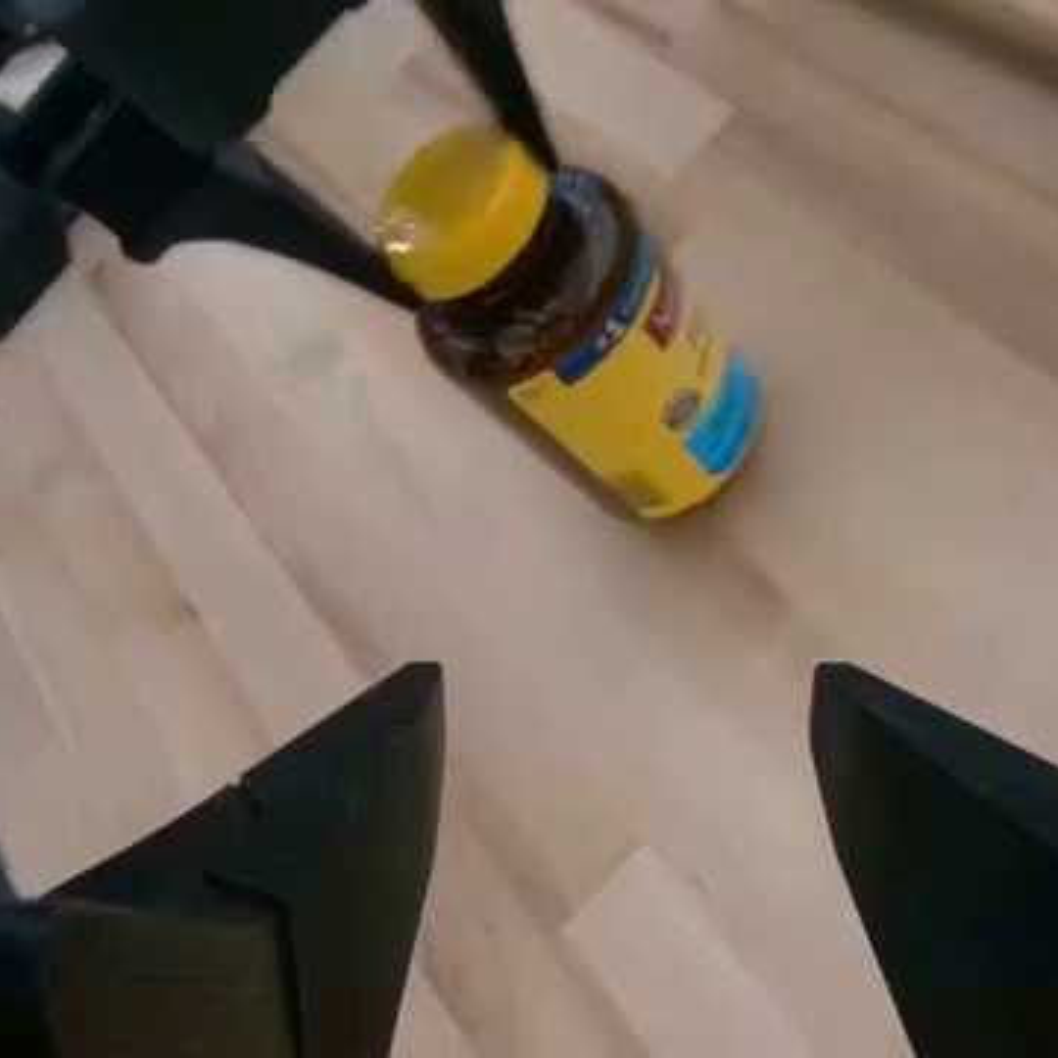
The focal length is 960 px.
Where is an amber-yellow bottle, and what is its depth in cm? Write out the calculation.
Position in the image: (559, 318)
Endpoints: (507, 399), (641, 224)
Size in pixels = √((641 - 507)² + (399 - 224)²) = 220 px
Real size ≈ 6.1 cm
Distance from the camera = focal length × real size / size in pixels = 960 × 6.1 / 220 = 26.6 cm
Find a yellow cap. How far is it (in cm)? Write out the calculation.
Position in the image: (468, 192)
Endpoints: (397, 274), (522, 149)
Size in pixels = √((522 - 397)² + (274 - 149)²) = 177 px
Real size ≈ 4.5 cm
Distance from the camera = focal length × real size / size in pixels = 960 × 4.5 / 177 = 24.4 cm
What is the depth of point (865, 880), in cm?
9.2
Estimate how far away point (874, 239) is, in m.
0.35
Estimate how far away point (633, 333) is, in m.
0.27
